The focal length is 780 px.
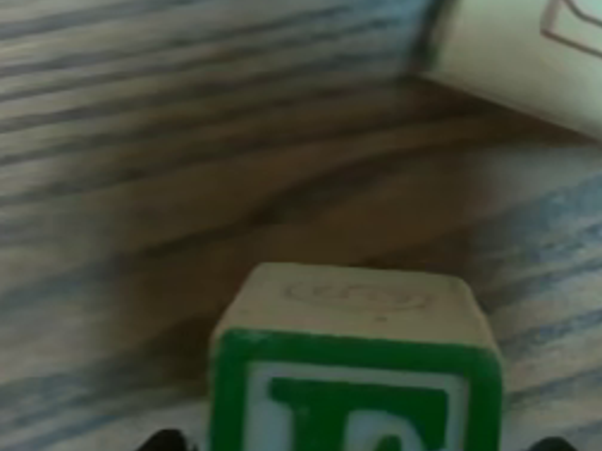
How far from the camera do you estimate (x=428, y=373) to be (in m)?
0.078

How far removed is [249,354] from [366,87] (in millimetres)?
43

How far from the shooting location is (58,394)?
11.6cm

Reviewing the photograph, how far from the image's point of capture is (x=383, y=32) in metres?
0.103

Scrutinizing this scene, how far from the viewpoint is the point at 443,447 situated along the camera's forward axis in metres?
0.079

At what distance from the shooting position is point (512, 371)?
0.359 feet

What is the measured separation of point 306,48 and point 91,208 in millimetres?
37

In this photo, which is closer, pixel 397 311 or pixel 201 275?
pixel 397 311

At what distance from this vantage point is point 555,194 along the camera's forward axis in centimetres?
10.5

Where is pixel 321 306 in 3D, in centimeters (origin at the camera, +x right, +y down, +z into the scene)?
(0.3, 0.9, 8.9)

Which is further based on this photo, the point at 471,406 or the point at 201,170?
the point at 201,170

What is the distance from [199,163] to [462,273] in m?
0.040

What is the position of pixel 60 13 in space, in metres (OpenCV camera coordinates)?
(-0.032, -0.029, 0.107)

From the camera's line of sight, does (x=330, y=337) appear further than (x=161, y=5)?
No

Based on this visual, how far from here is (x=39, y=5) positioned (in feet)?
0.352

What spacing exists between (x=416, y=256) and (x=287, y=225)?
1.8cm

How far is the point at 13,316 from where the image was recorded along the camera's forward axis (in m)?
0.115

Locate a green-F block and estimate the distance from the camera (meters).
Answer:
(352,447), 0.080 meters
